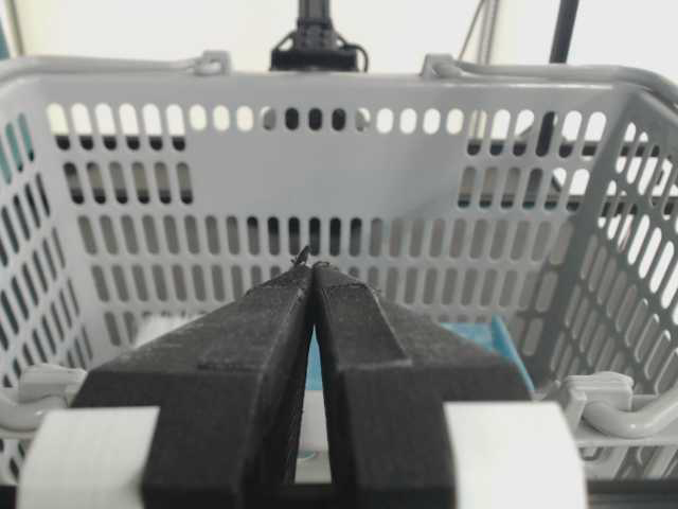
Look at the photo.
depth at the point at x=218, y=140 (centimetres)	41.1
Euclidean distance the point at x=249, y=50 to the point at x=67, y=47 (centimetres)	26.7
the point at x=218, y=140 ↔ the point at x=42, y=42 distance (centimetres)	70.5
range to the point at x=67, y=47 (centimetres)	98.2
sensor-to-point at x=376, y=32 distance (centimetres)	97.9
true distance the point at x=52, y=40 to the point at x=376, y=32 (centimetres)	47.1
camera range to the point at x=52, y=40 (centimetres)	97.6
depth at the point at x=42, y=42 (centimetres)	97.7
